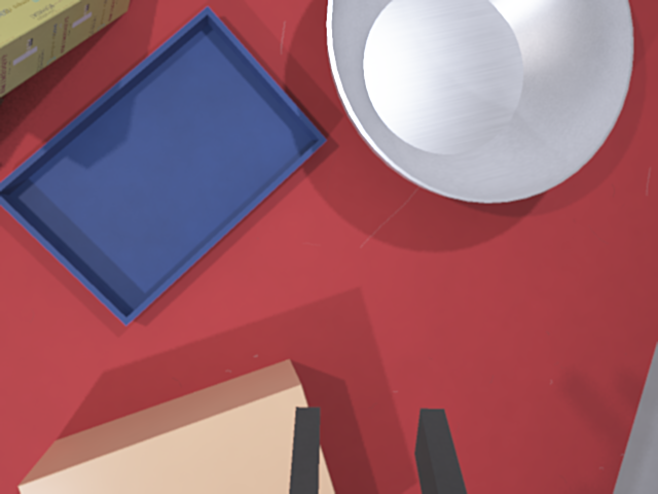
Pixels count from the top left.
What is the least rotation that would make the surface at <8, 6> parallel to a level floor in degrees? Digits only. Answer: 40
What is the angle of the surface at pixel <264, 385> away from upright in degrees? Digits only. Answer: 0
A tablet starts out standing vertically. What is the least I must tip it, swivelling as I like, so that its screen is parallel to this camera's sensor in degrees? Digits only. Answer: 79
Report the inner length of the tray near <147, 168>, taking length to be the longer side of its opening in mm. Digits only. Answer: 186
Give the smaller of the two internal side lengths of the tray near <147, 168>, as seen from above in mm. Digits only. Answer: 116
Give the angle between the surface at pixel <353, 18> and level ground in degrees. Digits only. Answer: 52
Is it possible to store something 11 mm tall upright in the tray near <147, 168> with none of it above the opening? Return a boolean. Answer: true
